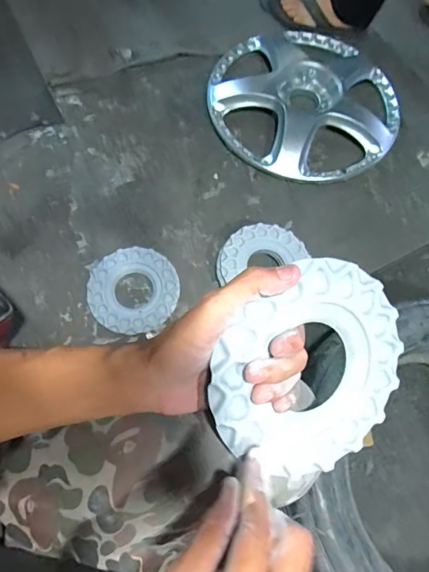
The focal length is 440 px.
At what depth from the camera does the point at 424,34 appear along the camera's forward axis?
1146 mm

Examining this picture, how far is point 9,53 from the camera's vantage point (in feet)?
3.572

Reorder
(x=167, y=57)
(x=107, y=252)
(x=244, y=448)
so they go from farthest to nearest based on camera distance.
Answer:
(x=167, y=57) → (x=107, y=252) → (x=244, y=448)

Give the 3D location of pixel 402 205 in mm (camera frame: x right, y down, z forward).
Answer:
(403, -172, 946)

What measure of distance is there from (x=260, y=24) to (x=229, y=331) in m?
1.138

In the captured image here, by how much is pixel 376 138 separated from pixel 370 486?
0.698 metres

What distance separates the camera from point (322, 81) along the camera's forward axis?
1.026m

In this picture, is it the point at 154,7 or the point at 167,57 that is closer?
the point at 167,57

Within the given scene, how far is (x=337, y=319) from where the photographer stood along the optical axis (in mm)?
334

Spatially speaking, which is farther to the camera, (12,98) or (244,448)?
(12,98)

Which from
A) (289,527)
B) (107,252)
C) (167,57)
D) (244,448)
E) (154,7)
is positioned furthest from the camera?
(154,7)

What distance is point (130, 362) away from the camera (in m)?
0.294

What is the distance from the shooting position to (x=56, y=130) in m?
0.963

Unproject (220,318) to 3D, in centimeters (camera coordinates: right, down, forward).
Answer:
(0.4, 2.1, 28.5)

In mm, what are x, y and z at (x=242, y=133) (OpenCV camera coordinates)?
(63, -346, 1001)

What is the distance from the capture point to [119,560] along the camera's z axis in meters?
0.398

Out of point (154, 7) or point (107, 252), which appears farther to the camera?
point (154, 7)

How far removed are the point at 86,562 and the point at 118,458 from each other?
11.7cm

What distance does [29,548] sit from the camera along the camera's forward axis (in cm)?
34.0

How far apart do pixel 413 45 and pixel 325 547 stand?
3.976 feet

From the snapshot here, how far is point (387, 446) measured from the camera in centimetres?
75.8

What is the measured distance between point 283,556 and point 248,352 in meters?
0.122

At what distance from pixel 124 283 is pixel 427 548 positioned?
2.180 ft
